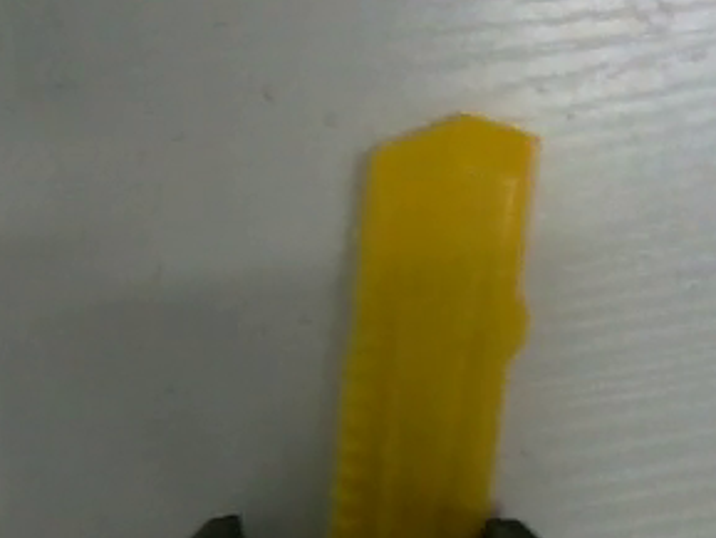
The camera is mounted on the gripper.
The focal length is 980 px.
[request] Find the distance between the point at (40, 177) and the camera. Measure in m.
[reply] 0.134 m
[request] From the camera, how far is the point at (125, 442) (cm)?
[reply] 14.1 cm
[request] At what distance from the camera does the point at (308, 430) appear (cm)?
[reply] 14.1 cm
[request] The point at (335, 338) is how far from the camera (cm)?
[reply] 13.8 cm
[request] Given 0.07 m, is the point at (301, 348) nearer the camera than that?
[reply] no
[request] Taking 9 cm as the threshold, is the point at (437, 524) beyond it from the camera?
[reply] yes
